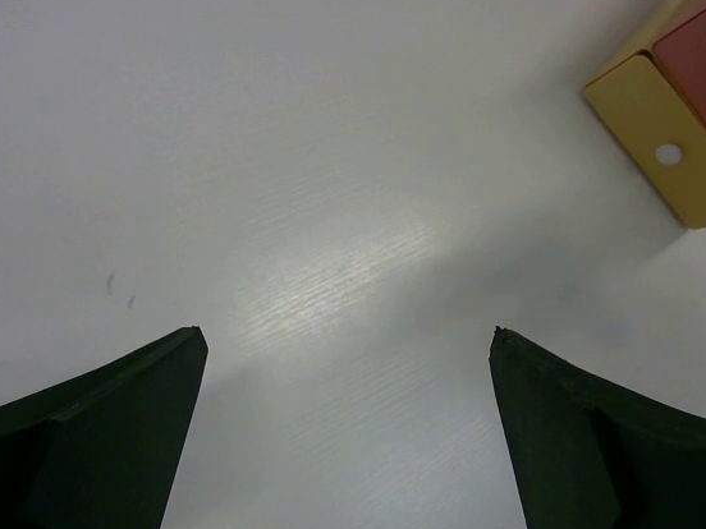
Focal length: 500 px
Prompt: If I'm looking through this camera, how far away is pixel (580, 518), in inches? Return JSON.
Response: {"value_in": 3.4}

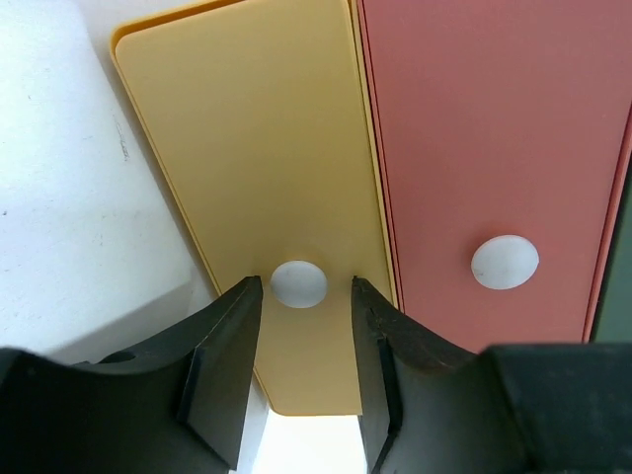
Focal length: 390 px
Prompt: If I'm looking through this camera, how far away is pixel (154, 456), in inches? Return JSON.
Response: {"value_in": 2.5}

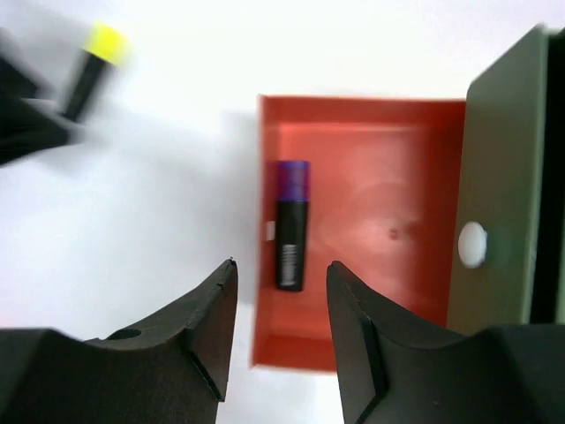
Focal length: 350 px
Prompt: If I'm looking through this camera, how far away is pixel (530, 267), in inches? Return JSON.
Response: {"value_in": 5.3}

